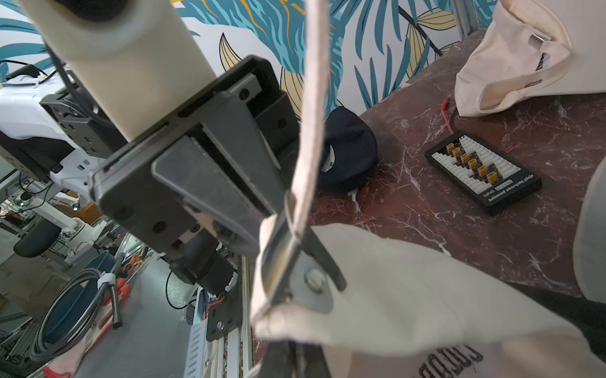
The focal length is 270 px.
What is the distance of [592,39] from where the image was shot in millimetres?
388

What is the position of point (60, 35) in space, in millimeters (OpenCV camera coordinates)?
(-64, -38, 65)

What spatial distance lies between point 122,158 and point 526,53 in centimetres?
58.6

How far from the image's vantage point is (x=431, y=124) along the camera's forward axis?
1.711 ft

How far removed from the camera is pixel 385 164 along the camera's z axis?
52.4cm

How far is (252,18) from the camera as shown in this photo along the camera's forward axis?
23.35 inches

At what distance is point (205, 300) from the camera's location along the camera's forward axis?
1.801ft

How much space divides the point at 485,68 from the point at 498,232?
31.3cm

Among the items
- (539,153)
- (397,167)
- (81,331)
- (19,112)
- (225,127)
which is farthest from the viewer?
(81,331)

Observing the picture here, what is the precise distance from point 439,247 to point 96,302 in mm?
809

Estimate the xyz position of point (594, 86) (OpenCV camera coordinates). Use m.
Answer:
(0.379, -0.126, 0.361)

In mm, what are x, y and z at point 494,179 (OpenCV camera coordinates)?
(250, -13, 365)

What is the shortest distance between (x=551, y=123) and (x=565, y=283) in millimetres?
225

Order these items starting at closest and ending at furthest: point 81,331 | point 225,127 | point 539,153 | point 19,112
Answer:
point 225,127 → point 19,112 → point 539,153 → point 81,331

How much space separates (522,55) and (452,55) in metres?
0.202

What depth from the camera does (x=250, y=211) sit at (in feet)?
0.306

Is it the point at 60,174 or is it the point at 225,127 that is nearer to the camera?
the point at 225,127

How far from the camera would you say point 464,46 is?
635 millimetres

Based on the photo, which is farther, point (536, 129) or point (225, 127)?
point (536, 129)

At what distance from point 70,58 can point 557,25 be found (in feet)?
1.933

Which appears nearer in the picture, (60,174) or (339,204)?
(60,174)

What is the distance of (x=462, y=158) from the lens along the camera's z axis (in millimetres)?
410

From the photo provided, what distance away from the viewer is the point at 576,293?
0.270 m
